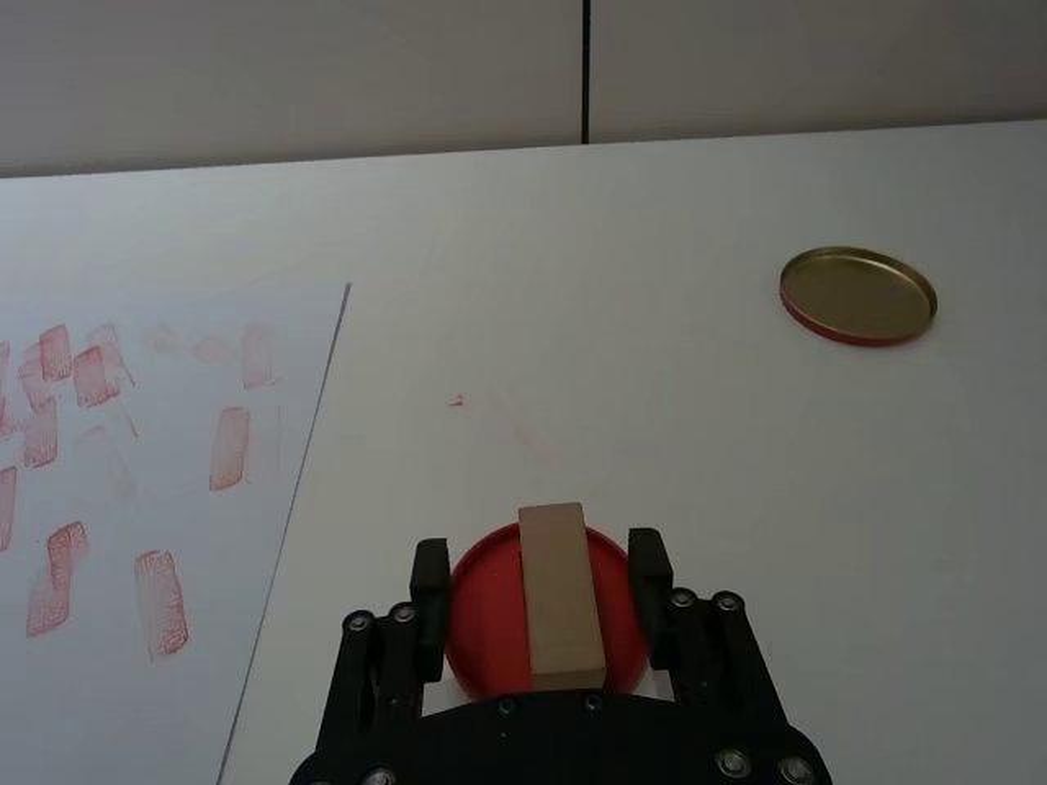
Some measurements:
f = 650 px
Looking at the picture, what's the actual width of the brass-coloured lid? (in mm)
68
How far away from the viewer does the brass-coloured lid sit? (in mm)
286
